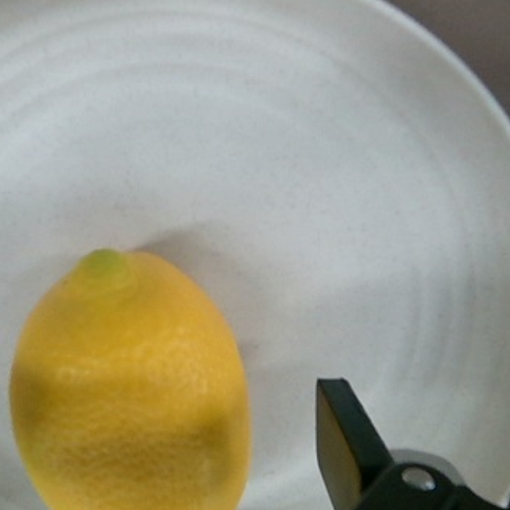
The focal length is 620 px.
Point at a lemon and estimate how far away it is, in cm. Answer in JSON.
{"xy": [129, 380], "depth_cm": 14.5}
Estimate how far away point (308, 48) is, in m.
0.161
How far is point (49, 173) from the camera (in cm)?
18.3
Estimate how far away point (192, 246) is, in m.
0.182
